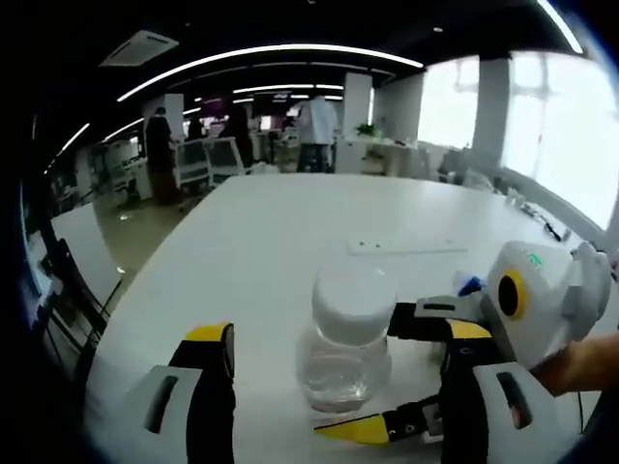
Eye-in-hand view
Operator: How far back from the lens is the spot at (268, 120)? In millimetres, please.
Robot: 2717
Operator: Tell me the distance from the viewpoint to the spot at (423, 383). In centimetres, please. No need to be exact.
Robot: 18
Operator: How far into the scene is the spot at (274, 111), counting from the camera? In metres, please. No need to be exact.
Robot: 2.64
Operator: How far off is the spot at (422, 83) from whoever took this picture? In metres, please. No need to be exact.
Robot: 3.10
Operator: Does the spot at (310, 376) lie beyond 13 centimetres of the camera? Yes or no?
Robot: No
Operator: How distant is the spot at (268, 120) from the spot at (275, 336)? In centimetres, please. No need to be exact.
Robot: 329
